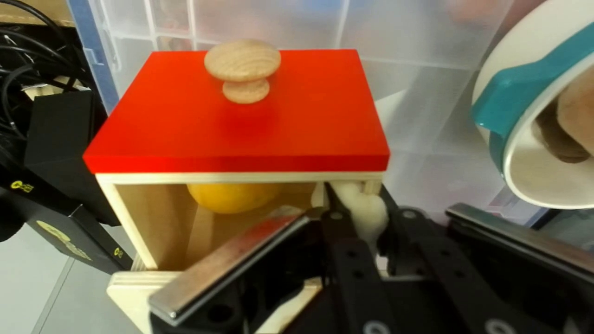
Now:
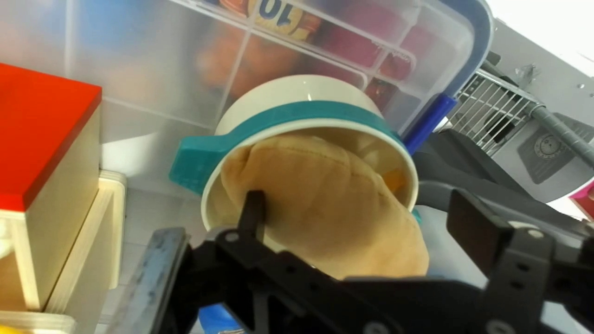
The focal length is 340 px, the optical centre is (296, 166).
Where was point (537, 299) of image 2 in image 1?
on the gripper
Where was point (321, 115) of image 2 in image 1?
out of view
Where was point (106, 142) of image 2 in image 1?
hidden
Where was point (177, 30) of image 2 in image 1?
out of view
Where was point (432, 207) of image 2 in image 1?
out of view
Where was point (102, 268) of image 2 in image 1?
hidden
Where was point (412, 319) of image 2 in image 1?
on the gripper
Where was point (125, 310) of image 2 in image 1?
on the gripper
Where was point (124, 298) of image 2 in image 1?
on the gripper
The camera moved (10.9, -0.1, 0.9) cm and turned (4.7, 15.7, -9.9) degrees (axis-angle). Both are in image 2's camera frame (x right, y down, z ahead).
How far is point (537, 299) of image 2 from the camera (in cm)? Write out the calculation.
In image 1: it moves with the camera, so can't triangulate
Depth by eye ≈ 8.0 cm
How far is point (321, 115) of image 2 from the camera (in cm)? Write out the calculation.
In image 1: out of view, so can't triangulate
Depth by eye ≈ 15.9 cm
